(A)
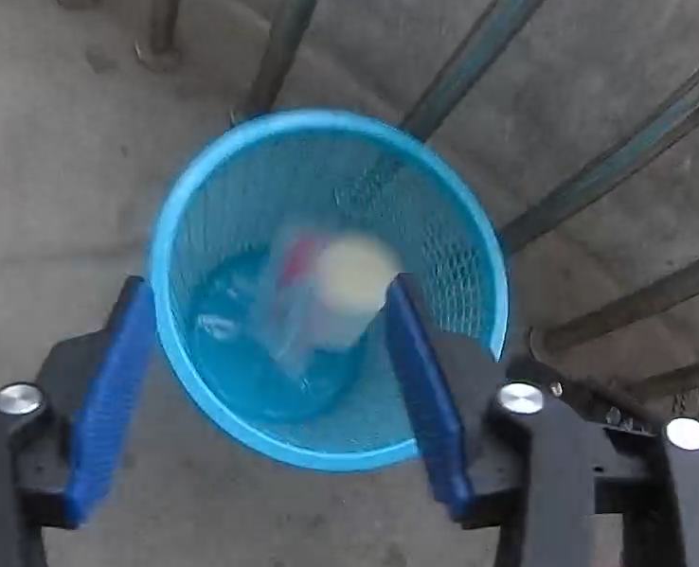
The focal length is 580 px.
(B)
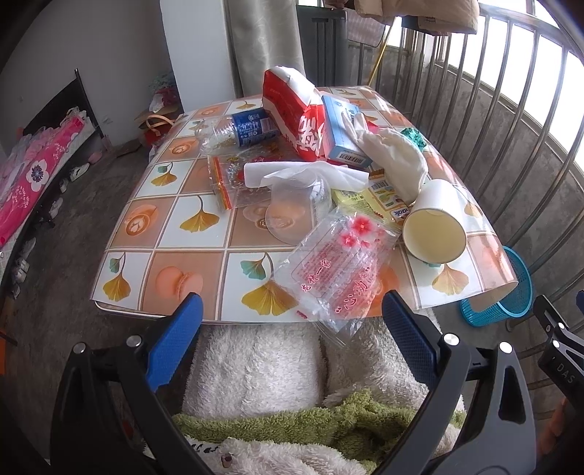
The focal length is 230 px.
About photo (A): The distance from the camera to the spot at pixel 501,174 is 69.6 cm.
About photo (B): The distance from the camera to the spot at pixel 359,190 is 26.6 cm.
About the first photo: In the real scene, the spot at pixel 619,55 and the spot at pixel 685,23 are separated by 7.7 cm, point to point.
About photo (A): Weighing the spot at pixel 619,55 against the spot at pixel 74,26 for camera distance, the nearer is the spot at pixel 619,55.
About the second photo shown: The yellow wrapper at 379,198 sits 26.6 cm from the camera.
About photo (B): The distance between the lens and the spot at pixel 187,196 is 30.5 cm.
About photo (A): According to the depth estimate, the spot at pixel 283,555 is 52.1 cm from the camera.
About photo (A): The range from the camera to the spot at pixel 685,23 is 42.6 cm.
